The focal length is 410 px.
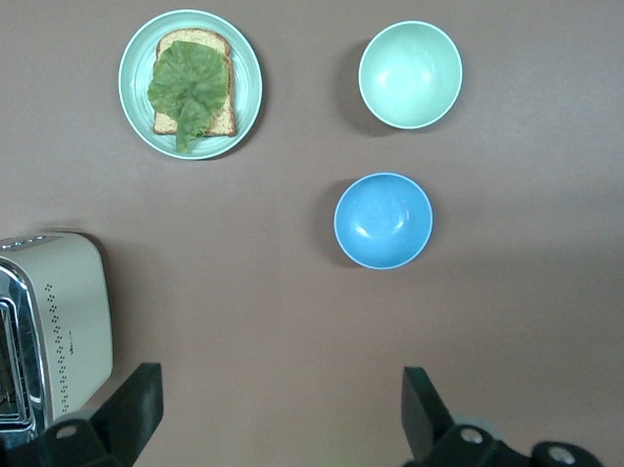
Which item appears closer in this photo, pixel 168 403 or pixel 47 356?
pixel 47 356

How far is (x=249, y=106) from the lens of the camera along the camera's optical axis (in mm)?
572

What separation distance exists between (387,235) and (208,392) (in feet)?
1.260

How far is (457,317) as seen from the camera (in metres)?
0.641

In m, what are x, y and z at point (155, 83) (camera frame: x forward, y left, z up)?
(0.556, 0.215, 0.206)

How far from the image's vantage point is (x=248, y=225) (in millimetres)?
616

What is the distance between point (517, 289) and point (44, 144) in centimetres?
74.6

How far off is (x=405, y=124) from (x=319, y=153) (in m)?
0.128

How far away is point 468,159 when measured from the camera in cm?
60.2

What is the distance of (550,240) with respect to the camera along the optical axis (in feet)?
2.038

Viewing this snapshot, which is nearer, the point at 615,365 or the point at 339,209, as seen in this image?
the point at 339,209

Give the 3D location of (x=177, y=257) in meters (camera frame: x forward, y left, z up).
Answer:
(0.622, 0.206, -0.036)

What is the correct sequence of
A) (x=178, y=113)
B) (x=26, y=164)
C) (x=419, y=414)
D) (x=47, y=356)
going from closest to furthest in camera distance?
(x=419, y=414) < (x=47, y=356) < (x=178, y=113) < (x=26, y=164)

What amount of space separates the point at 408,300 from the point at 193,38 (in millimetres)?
491

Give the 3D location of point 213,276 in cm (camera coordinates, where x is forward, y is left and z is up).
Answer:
(62.7, 15.2, -6.6)

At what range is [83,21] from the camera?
0.563 metres

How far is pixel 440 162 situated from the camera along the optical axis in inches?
23.74

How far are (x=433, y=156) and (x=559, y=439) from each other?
0.519 metres

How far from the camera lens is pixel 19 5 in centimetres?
55.9

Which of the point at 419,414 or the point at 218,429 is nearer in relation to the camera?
the point at 419,414

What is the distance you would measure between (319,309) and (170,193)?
28.7cm

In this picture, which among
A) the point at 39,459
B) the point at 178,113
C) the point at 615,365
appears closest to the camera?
the point at 39,459

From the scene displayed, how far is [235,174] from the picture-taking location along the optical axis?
23.71 inches
